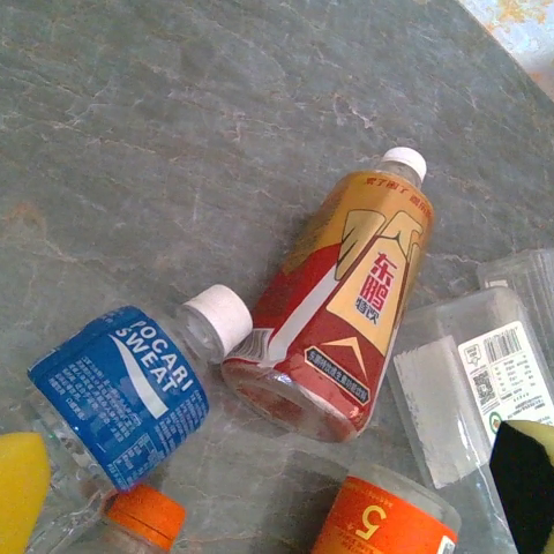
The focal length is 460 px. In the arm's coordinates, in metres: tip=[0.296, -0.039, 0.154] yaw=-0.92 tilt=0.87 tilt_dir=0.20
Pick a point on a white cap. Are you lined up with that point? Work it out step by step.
White cap: at (402, 155)
Where the gripper would land if lowered vertically: (162, 435)
Gap right in the image: about 0.143 m
Gap up in the image: about 0.164 m
Image right, in the arm's axes = (cos(yaw), sin(yaw)) = (cos(-0.92), sin(-0.92)) = (0.606, -0.796)
Image up, in the arm's axes = (-sin(yaw), cos(yaw)) = (0.796, 0.606)
Move = gap right * image right + gap up * image up = 0.143 * (0.606, -0.796) + 0.164 * (0.796, 0.606) = (0.217, -0.014) m
New position = tip + move = (0.296, -0.039) + (0.217, -0.014) = (0.513, -0.053) m
Distance to move = sqrt(0.217^2 + (-0.014)^2) = 0.217 m
Lined up (within 0.02 m)? 0.217 >= 0.02, so no
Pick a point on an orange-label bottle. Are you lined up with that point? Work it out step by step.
Orange-label bottle: at (309, 366)
Where the gripper would land if lowered vertically: (162, 435)
Gap right in the image: about 0.058 m
Gap up in the image: about 0.027 m
Image right, in the arm's axes = (cos(yaw), sin(yaw)) = (cos(-0.92), sin(-0.92)) = (0.606, -0.796)
Image up, in the arm's axes = (-sin(yaw), cos(yaw)) = (0.796, 0.606)
Move = gap right * image right + gap up * image up = 0.058 * (0.606, -0.796) + 0.027 * (0.796, 0.606) = (0.057, -0.030) m
New position = tip + move = (0.296, -0.039) + (0.057, -0.030) = (0.353, -0.069) m
Distance to move = sqrt(0.057^2 + (-0.030)^2) = 0.064 m
Lined up (within 0.02 m)? 0.064 >= 0.02, so no
